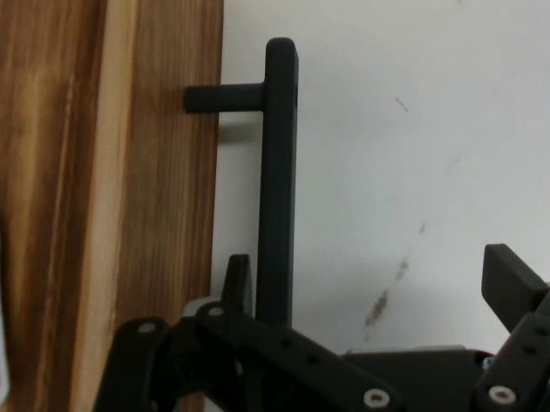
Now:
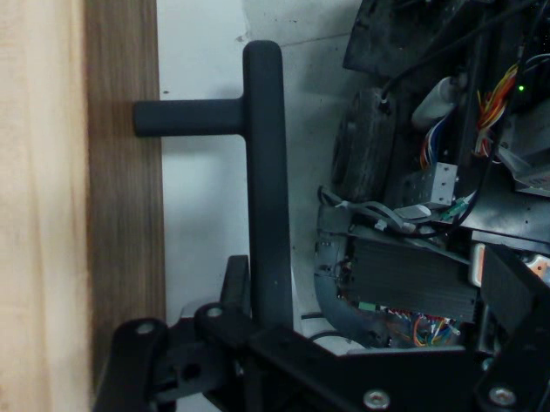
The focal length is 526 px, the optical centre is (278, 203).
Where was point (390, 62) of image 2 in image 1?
out of view
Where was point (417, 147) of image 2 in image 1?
out of view
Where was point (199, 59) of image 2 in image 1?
out of view
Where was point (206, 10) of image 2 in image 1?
out of view
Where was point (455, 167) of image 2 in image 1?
out of view
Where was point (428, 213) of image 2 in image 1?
out of view
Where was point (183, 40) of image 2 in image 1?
out of view
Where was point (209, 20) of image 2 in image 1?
out of view
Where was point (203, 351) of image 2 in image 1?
moved
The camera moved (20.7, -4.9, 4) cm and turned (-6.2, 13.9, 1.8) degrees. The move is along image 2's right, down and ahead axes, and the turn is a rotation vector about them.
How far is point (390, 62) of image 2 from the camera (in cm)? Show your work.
In image 1: out of view, so can't triangulate
Depth by eye ≈ 66.3 cm
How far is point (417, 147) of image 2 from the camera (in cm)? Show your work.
In image 1: out of view, so can't triangulate
Depth by eye ≈ 63.7 cm
